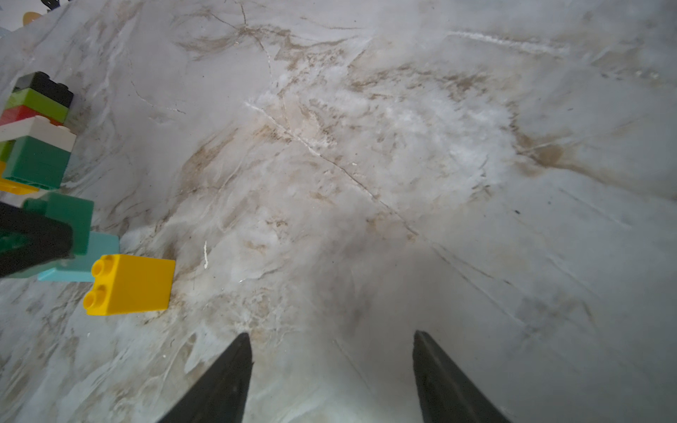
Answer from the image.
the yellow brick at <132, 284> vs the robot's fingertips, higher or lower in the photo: higher
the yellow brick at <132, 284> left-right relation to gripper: left
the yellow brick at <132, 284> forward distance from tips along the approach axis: 4.5 centimeters
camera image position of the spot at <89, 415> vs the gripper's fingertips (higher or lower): lower
